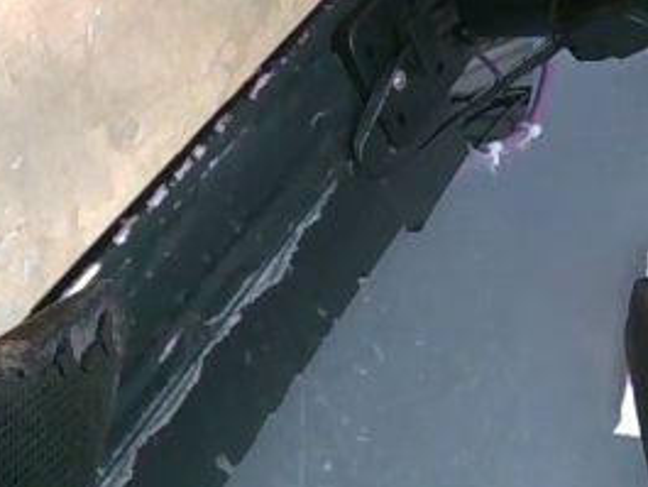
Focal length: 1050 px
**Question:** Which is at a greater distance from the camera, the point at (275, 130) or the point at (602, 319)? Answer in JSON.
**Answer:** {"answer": "point at (602, 319)"}

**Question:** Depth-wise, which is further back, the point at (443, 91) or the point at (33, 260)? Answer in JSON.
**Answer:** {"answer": "point at (443, 91)"}

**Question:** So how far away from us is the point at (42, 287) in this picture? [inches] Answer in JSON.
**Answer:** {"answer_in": 14.6}

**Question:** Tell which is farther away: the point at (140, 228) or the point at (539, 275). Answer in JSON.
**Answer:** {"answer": "point at (539, 275)"}

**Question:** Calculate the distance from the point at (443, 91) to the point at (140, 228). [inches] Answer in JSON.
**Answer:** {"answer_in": 7.5}

